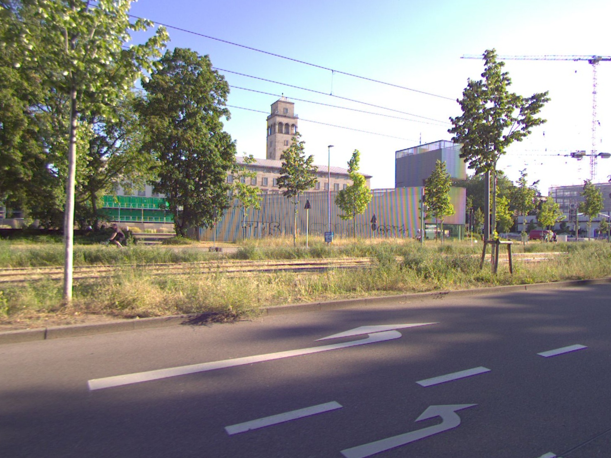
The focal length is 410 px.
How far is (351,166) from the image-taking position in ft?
134

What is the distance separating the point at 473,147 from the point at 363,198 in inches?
1147

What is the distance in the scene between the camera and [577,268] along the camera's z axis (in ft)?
41.0

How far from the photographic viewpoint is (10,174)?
3145 centimetres

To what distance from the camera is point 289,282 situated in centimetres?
948

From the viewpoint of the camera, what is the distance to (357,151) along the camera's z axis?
40.9 meters

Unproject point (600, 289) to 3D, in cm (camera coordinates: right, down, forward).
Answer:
(699, 137, 988)

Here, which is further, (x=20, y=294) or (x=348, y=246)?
(x=348, y=246)

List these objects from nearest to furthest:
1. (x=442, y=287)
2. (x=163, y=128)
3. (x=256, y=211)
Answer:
1. (x=442, y=287)
2. (x=163, y=128)
3. (x=256, y=211)

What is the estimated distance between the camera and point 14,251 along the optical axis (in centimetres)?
1239

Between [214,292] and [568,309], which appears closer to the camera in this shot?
[214,292]

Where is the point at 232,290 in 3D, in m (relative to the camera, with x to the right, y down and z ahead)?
(-1.16, 0.95, 6.45)

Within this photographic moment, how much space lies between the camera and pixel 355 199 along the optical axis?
1611 inches

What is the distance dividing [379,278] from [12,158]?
2694 cm

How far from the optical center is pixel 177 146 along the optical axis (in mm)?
32207

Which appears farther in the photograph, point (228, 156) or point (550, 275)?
point (228, 156)

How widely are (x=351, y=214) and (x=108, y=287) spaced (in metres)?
43.3

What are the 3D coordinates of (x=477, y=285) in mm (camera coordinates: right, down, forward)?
(3826, 1208, 9210)

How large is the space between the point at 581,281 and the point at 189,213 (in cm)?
2819

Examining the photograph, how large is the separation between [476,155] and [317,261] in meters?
6.30

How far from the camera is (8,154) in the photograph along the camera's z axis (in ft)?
83.1

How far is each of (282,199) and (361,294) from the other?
123 feet

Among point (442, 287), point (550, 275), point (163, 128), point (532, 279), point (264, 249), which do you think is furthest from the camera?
point (163, 128)
